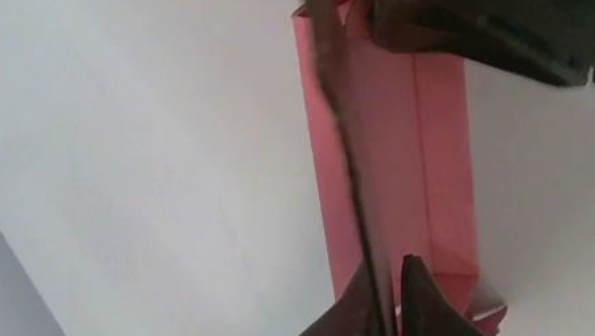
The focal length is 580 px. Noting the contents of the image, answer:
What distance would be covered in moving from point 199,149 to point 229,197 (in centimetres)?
4.1

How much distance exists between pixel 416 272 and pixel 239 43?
0.255 meters

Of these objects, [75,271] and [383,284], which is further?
[75,271]

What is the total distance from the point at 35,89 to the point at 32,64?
2.2 centimetres

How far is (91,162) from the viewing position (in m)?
0.518

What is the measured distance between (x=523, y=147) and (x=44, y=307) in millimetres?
645

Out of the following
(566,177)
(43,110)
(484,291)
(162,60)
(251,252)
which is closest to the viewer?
(566,177)

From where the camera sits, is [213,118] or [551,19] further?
[213,118]

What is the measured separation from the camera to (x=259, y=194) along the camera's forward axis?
36.5 centimetres

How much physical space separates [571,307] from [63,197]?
47.7 centimetres

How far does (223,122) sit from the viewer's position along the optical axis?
37.8 cm

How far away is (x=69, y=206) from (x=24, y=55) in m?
0.141

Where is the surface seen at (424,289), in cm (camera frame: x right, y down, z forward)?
(2.5, 2.4, 11.1)

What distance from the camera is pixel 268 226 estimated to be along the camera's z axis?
364 mm

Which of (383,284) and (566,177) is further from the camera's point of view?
(566,177)

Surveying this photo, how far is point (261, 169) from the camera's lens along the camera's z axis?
0.359 metres

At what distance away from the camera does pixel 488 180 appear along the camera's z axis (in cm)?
24.5

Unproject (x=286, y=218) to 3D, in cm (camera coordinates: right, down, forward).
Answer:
(-0.5, 3.1, 35.1)

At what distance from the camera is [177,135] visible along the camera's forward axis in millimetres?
417

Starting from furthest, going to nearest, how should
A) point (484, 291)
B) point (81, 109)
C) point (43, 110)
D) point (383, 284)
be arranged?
point (43, 110) → point (81, 109) → point (484, 291) → point (383, 284)

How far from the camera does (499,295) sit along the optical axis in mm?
251

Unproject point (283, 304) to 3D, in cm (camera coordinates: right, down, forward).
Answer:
(-0.8, 8.7, 36.8)

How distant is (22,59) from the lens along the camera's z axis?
57.6 centimetres
